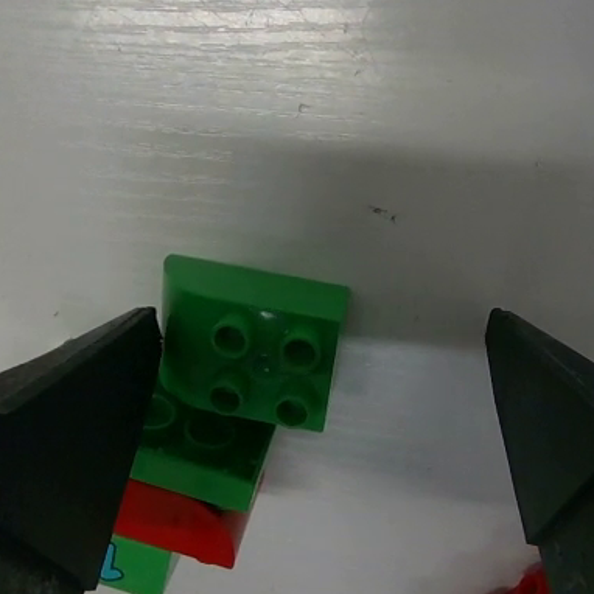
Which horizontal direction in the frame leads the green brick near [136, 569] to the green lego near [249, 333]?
right

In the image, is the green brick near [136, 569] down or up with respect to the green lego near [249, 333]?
down

